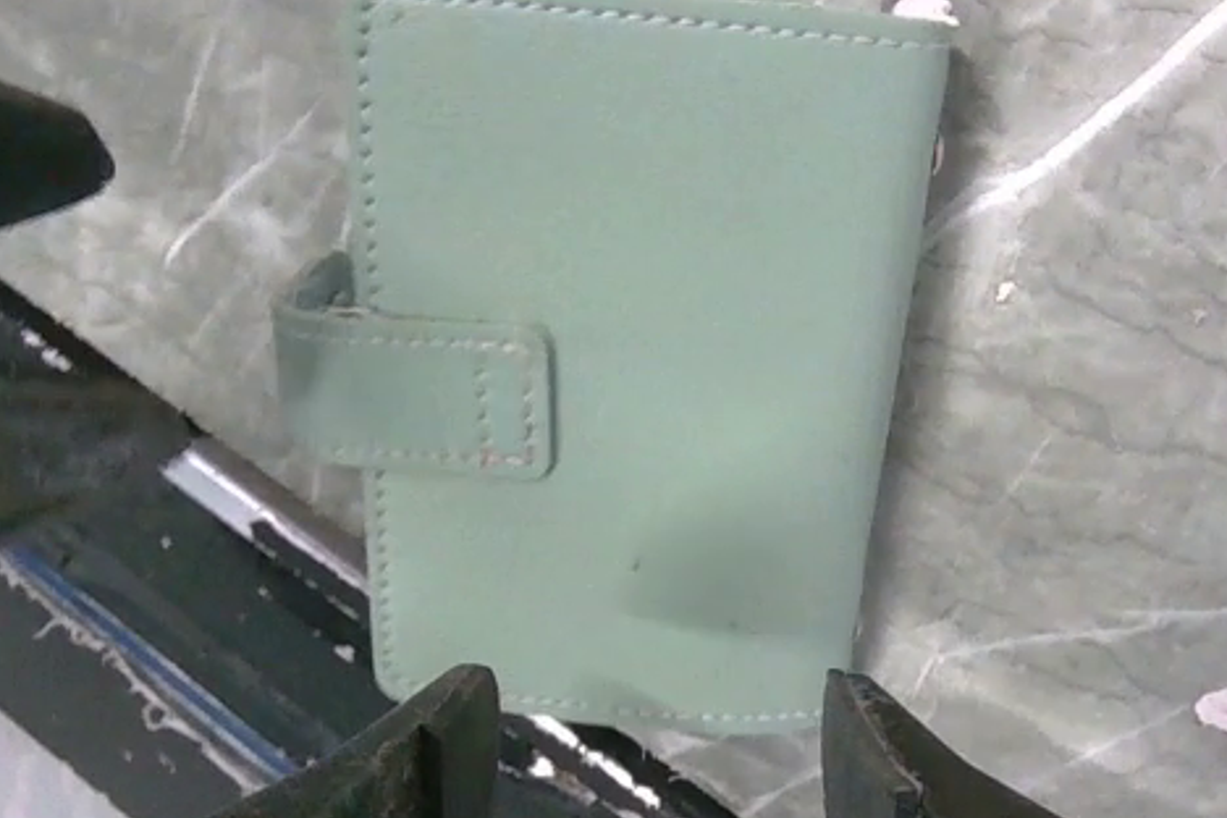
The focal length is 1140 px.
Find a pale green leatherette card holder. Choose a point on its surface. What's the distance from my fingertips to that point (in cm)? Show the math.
Where the fingertips would meet: at (657, 701), depth ≈ 14.9 cm
Pale green leatherette card holder: at (593, 342), depth ≈ 15.5 cm
Forward = object depth - fingertip depth = 15.5 - 14.9 = 0.6 cm
Right of the fingertips ≈ -0.9 cm
Down from the fingertips ≈ -4.8 cm
Total distance = √(forward² + right² + down²) = √(0.6² + (-0.9)² + (-4.8)²) = 4.9 cm
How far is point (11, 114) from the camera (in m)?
0.152
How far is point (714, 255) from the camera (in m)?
0.149
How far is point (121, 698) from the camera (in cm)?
28.1
